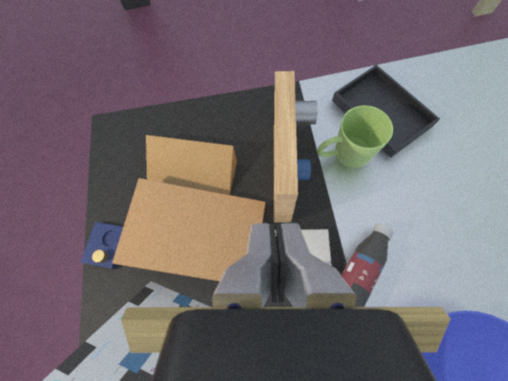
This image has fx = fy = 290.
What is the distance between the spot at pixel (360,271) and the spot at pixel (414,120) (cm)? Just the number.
31.8

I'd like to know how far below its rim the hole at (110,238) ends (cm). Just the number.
0.6

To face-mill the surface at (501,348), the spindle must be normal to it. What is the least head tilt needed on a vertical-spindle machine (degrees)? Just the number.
44

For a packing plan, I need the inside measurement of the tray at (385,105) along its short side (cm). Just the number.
10.0

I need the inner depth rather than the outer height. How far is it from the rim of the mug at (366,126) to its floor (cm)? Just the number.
8.2

